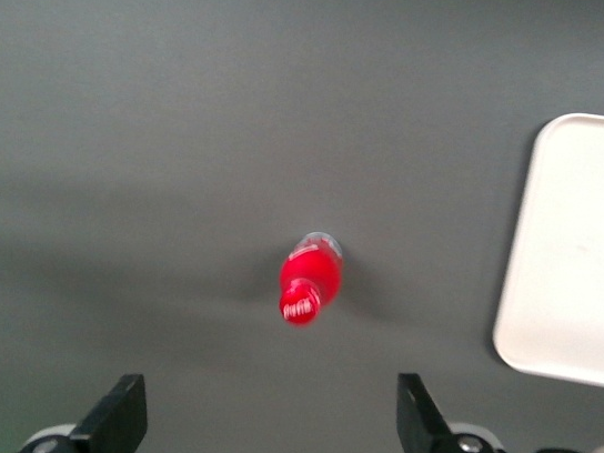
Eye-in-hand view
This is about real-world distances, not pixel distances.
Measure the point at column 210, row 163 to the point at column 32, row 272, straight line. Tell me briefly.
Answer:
approx 9.9 inches
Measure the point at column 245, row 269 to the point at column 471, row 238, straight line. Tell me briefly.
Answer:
approx 9.6 inches
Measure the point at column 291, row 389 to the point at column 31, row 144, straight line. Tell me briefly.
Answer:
approx 16.0 inches
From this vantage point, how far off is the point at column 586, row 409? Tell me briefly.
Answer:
18.1 inches.
